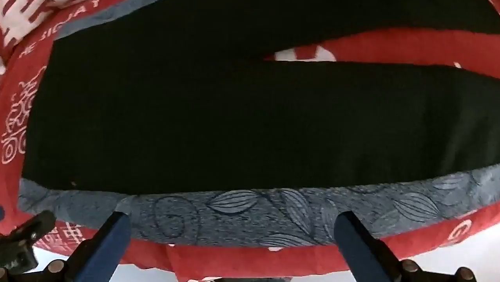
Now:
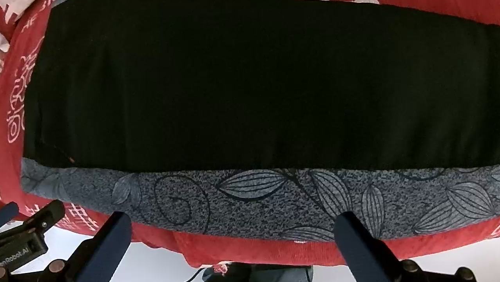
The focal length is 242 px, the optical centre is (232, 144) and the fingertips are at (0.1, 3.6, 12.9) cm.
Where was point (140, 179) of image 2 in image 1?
[141, 199]
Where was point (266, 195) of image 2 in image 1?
[245, 210]
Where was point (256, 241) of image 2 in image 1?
[238, 249]
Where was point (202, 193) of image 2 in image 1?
[194, 210]
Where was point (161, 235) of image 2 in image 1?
[154, 250]
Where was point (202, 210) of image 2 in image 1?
[194, 224]
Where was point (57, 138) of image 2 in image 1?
[59, 162]
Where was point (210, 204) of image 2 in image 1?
[200, 218]
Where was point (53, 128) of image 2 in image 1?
[55, 154]
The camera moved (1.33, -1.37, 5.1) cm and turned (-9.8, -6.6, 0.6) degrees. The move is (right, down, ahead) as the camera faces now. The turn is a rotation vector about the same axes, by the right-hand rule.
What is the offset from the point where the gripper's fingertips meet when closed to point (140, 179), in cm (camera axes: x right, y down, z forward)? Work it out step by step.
In image 1: (141, 199)
Lens distortion: too large to triangulate
Depth ≈ 19.8 cm
Right of the camera ≈ -7.9 cm
Down from the camera ≈ 3.0 cm
From the fingertips = (right, down, depth) − fingertips = (-7.9, 3.0, 19.8) − (0.1, 3.6, 12.9) = (-8.0, -0.6, 6.9) cm
Between the fingers? no
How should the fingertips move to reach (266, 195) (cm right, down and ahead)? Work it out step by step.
In image 1: (245, 210)
Lens distortion: small
With the camera's turn undone = (245, 210) rotated by (9.8, 6.6, -0.6) degrees = (273, 167)
Disparity in y = 167 − 195 = -28 px
Pixels from centre = 167 − 144 = 23 px
Depth = (focal length × move down − pixels from centre × move ahead) ÷ disparity = (242 × (-1.37) − 23 × 5.1) ÷ (-28) = (-331.54 − 117.3) ÷ (-28) = -448.84 ÷ (-28) = 16.0 cm
Right of the camera = (x − centre x) × depth ÷ focal length = (266 − 232) × 16.0 ÷ 242 = 2.2 cm
Down from the camera = (y − centre y) × depth ÷ focal length = (195 − 144) × 16.0 ÷ 242 = 3.4 cm
From the fingertips = (right, down, depth) − fingertips = (2.2, 3.4, 16.0) − (0.1, 3.6, 12.9) = (2.1, -0.2, 3.1) cm
Between the fingers? no
